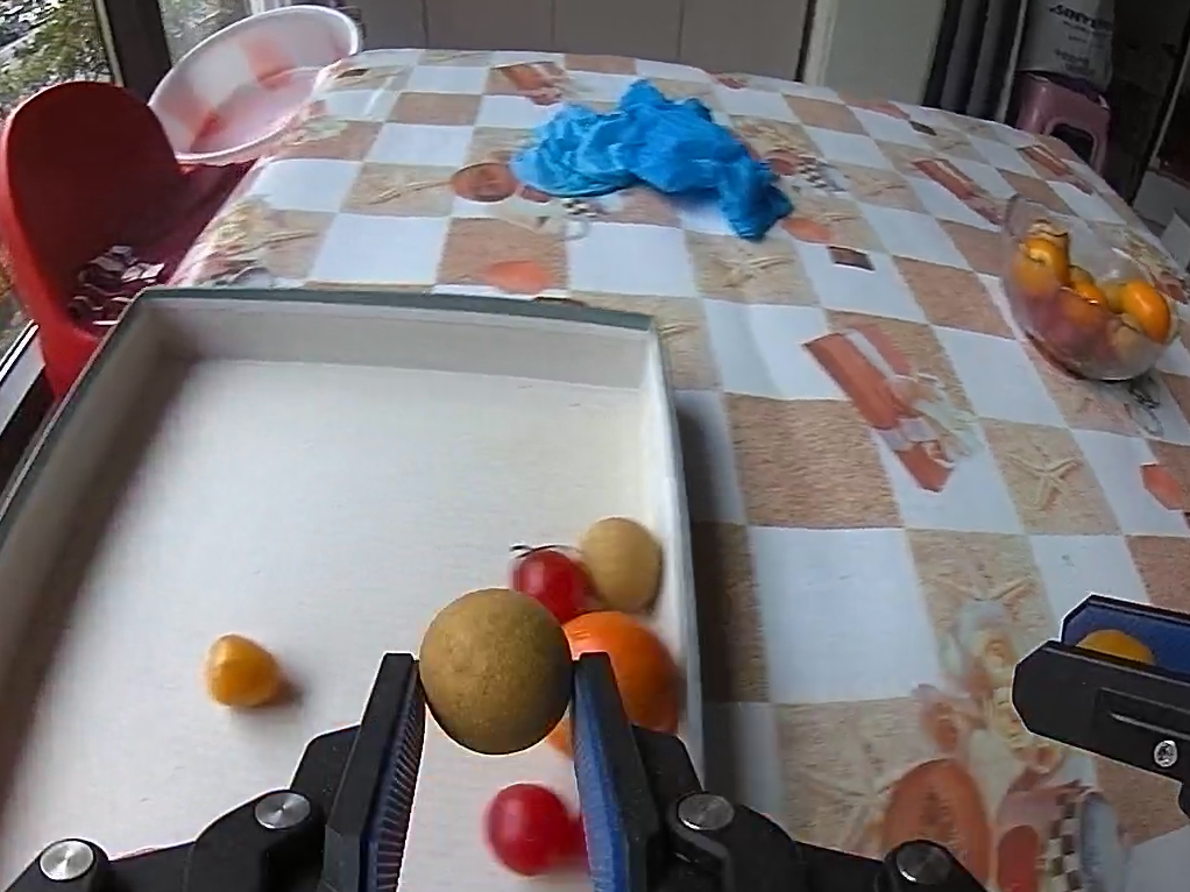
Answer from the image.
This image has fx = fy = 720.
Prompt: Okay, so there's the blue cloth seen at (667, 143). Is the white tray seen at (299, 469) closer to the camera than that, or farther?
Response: closer

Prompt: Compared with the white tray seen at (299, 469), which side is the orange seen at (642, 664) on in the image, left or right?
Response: right

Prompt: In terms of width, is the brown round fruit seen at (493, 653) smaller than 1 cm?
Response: no

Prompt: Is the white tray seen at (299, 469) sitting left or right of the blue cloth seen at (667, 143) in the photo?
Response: left

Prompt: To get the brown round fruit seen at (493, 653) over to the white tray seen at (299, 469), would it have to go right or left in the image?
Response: left

